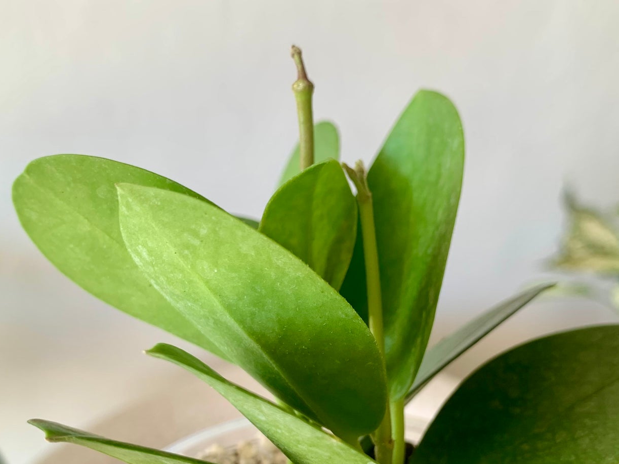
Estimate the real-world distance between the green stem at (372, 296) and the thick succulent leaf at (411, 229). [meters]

Looks like 0.018 meters.

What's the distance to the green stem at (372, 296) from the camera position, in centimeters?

It's about 19.5 centimeters away.

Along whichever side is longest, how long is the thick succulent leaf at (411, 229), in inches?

Approximately 2.5 inches.

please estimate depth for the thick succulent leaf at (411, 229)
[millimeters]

Looks like 202 millimeters.

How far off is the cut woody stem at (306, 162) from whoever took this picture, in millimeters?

190 millimeters from the camera.

